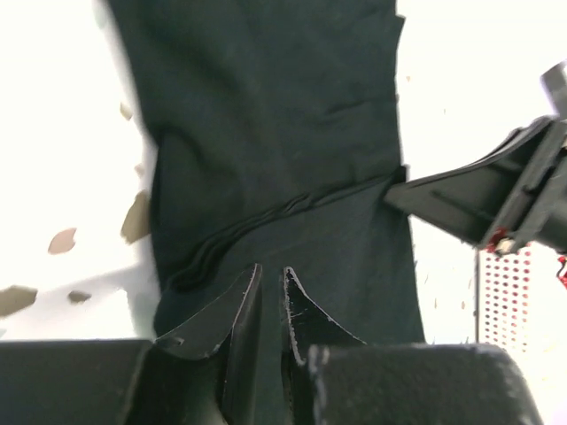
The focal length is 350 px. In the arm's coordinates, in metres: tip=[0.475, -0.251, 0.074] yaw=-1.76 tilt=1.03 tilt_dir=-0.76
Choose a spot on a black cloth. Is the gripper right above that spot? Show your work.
Black cloth: pixel (267, 96)
Where the gripper would land: (214, 259)
Offset right in the picture: about 0.030 m
Offset up in the picture: about 0.089 m
Picture right, in the arm's axes = (cos(yaw), sin(yaw)) = (cos(-1.76), sin(-1.76)) = (-0.188, -0.982)
Picture up, in the arm's axes = (-sin(yaw), cos(yaw)) = (0.982, -0.188)
Move = offset right * picture right + offset up * picture up = 0.030 * (-0.188, -0.982) + 0.089 * (0.982, -0.188) = (0.082, -0.046) m
Goal = tip + move = (0.475, -0.251) + (0.082, -0.046) = (0.557, -0.297) m
Length of the move = sqrt(0.082^2 + (-0.046)^2) = 0.094 m
Lined up (within 0.02 m)? 0.094 >= 0.02, so no
